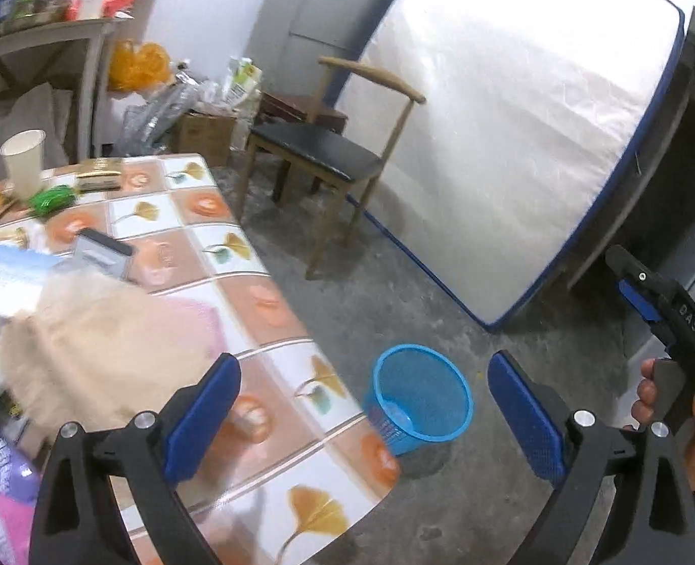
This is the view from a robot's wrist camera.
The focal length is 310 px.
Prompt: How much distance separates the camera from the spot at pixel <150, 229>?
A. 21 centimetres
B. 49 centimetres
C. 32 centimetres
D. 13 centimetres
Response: C.

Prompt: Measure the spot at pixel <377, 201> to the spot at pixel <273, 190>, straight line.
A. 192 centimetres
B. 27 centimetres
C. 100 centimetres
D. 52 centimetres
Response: D.

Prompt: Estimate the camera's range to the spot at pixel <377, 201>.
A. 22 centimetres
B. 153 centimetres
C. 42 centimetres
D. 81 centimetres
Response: B.

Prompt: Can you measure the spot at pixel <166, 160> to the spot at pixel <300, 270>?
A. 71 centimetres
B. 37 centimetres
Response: A.

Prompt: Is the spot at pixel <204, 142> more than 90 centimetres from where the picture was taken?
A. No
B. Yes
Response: B.

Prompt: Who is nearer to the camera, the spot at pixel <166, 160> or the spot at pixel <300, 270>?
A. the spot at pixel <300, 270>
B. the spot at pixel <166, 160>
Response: B.

